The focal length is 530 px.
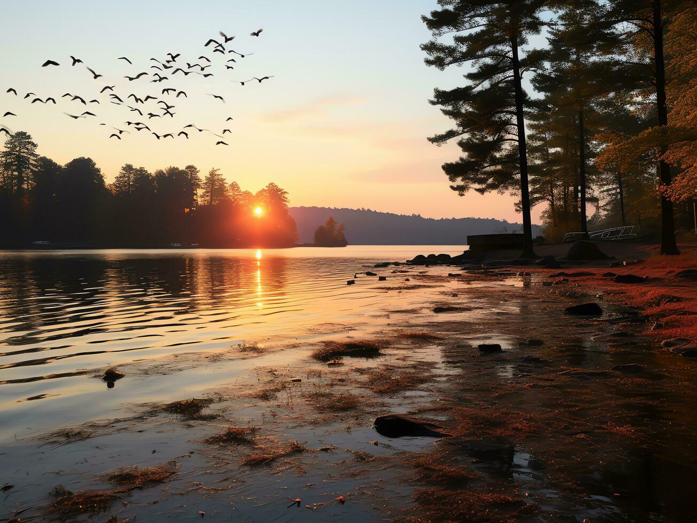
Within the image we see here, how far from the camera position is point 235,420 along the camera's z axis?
6127 millimetres

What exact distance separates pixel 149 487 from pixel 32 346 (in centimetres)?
865

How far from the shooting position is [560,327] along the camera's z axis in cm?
1120

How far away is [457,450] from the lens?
4949mm

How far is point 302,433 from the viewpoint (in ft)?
18.4

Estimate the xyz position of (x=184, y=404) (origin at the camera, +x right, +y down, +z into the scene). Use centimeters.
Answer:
(-207, 181, 681)

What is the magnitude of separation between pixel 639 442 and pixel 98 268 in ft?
139

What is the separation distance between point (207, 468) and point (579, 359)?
19.9 feet

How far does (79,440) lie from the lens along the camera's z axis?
5.68 meters

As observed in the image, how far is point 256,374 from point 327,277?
23.4 metres

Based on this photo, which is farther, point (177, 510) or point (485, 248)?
point (485, 248)

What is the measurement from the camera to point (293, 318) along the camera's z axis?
48.7 ft

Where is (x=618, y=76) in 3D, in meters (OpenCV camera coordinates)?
(12.60, -8.61, 23.96)

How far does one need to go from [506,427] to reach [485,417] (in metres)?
0.36

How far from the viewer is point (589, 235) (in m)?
44.8

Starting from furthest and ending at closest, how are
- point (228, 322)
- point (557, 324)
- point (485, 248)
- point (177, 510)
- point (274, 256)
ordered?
point (274, 256), point (485, 248), point (228, 322), point (557, 324), point (177, 510)

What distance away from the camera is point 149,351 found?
414 inches

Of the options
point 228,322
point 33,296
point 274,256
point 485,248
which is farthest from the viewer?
point 274,256

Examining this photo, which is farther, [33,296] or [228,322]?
[33,296]

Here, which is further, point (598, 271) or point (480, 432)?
point (598, 271)

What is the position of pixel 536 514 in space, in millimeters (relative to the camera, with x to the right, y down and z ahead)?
(1332, 1789, 3671)

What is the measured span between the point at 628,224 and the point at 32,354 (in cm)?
6935

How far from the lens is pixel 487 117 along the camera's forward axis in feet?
112
